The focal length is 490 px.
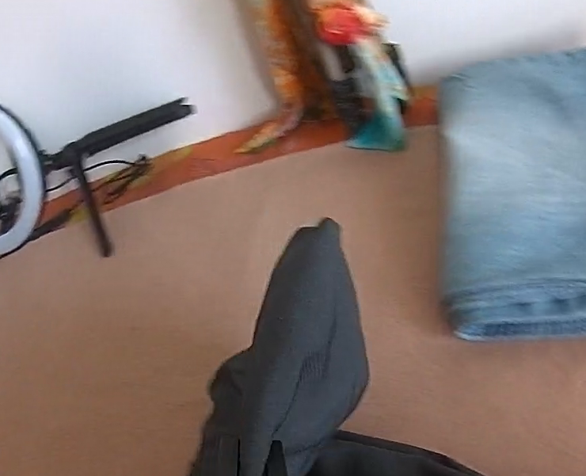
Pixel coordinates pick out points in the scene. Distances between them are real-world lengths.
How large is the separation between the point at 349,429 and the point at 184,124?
434 millimetres

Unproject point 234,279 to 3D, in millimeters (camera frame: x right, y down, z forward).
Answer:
(-48, 34, 399)

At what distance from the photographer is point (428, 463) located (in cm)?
22.1

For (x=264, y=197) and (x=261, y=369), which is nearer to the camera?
(x=261, y=369)

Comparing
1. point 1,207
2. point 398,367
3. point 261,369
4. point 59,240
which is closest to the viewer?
point 261,369

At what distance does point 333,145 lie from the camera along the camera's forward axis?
1.543 ft

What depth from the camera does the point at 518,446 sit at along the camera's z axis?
0.748ft

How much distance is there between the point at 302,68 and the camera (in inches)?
18.27

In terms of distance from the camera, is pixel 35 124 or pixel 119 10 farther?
pixel 35 124

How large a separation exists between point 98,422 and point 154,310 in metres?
0.111

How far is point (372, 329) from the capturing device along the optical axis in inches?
12.40

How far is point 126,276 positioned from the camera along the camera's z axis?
0.465 m

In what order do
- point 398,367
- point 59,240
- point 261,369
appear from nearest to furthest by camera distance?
point 261,369, point 398,367, point 59,240

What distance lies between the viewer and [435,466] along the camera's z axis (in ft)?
0.717

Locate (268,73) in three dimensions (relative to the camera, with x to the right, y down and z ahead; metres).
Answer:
(-0.024, -0.184, 0.521)

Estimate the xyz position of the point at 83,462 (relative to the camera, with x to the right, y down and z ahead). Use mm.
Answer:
(-162, 171, 325)

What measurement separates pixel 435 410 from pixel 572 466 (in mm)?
89

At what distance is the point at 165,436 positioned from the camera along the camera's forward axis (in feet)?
1.040

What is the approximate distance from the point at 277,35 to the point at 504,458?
0.394 m

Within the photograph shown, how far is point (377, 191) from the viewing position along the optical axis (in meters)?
0.405

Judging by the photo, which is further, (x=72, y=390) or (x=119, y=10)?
(x=119, y=10)

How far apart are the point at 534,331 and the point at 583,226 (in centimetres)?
7.4

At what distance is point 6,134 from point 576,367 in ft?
2.208
